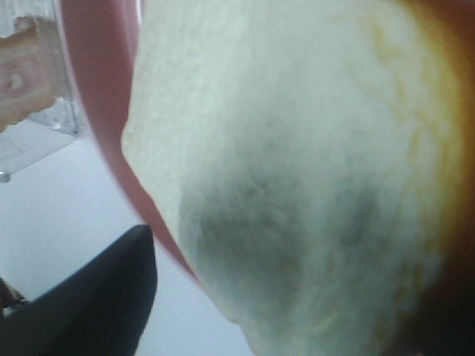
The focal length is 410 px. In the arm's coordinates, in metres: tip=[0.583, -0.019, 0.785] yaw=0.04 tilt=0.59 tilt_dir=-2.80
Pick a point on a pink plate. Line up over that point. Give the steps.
Pink plate: pixel (101, 12)
Spot straight below the gripper: (329, 174)
Gap right in the picture ≈ -0.103 m
Gap up in the picture ≈ 0.044 m
Picture right, in the arm's axes = (cos(yaw), sin(yaw)) = (cos(0.04), sin(0.04)) = (0.999, 0.040)
Picture up, in the arm's axes = (-sin(yaw), cos(yaw)) = (-0.040, 0.999)
Move = gap right × picture right + gap up × picture up = -0.103 × (0.999, 0.040) + 0.044 × (-0.040, 0.999) = (-0.105, 0.040) m
New position = tip + move = (0.583, -0.019) + (-0.105, 0.040) = (0.478, 0.021) m
Length of the move = √((-0.105)² + 0.040²) = 0.112 m
Already lined up (within 0.02 m)? 0.112 ≥ 0.02, so no
